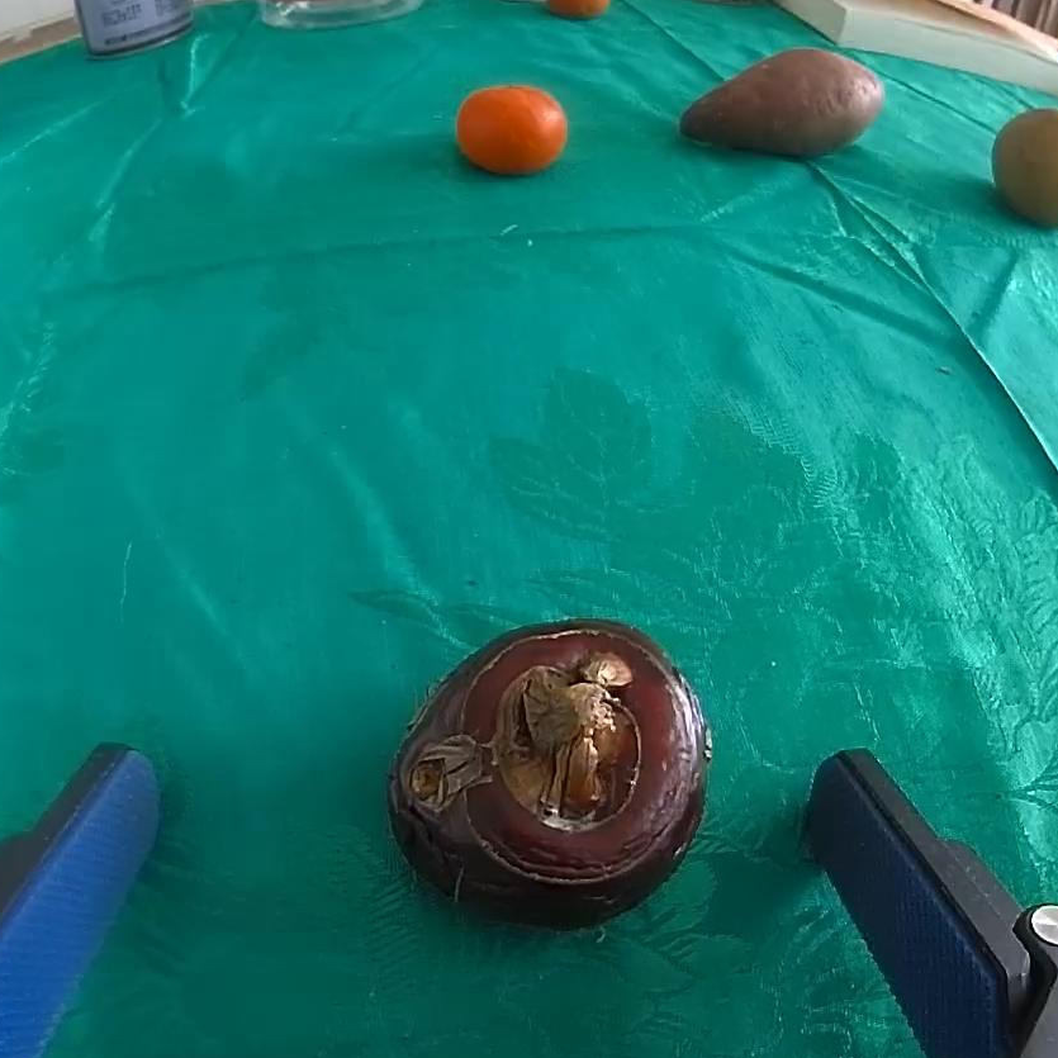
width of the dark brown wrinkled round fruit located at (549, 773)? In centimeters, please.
about 3.9 cm
